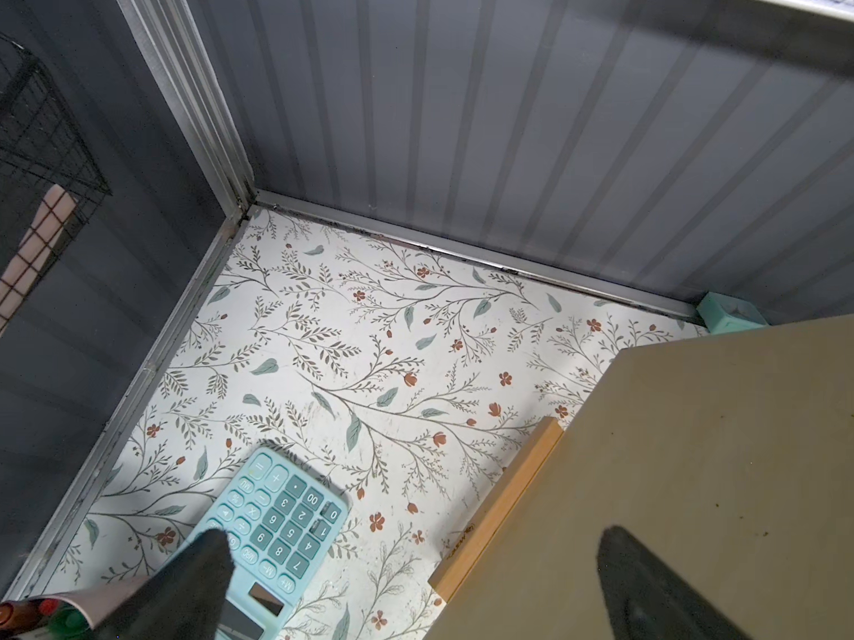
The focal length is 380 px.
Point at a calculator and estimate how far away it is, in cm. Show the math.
Pixel: (279, 516)
Edges: (200, 520), (303, 592)
Apparent size = √((303 − 200)² + (592 − 520)²) = 126 px
Actual size ≈ 11.7 cm
Depth = focal length × actual size / apparent size = 380 × 11.7 / 126 = 35.3 cm
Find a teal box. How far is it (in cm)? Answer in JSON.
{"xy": [729, 314], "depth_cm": 47.7}
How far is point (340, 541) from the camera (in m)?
0.385
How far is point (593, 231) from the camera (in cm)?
47.8
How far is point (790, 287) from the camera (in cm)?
46.7
